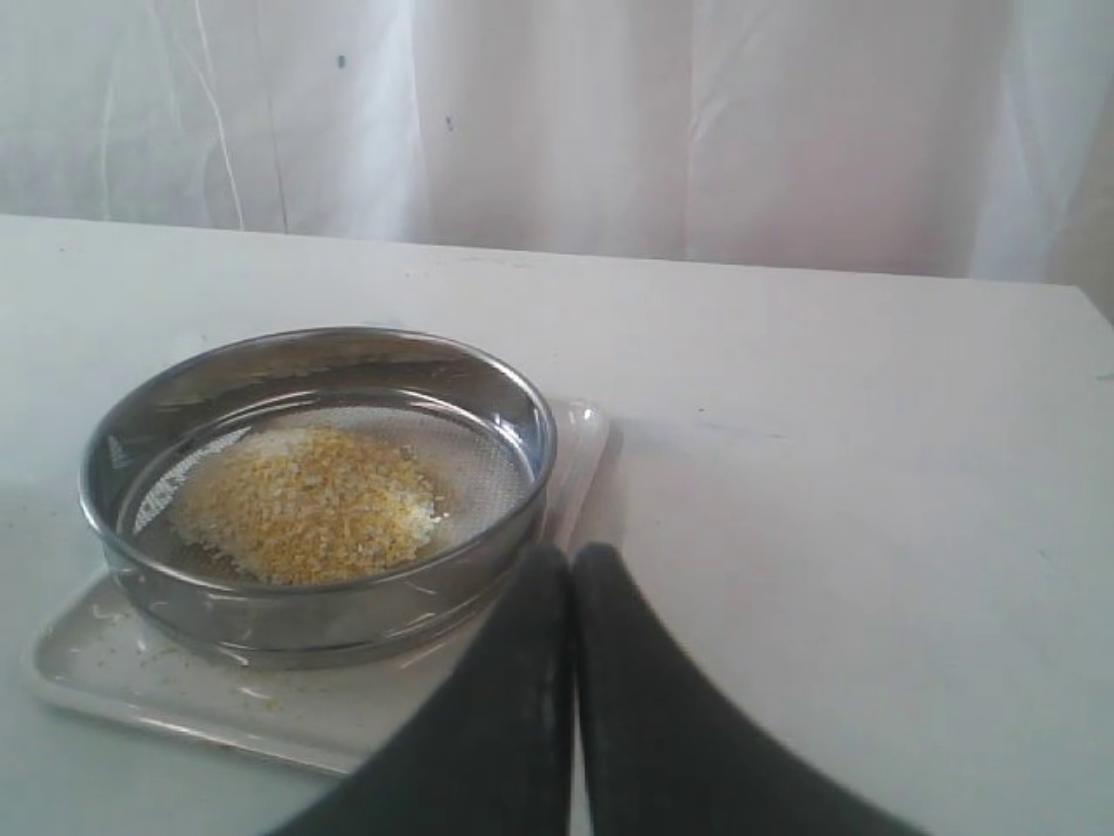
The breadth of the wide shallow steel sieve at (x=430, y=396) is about 18.6 cm.
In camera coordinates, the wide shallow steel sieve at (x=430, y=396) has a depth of 46.8 cm.
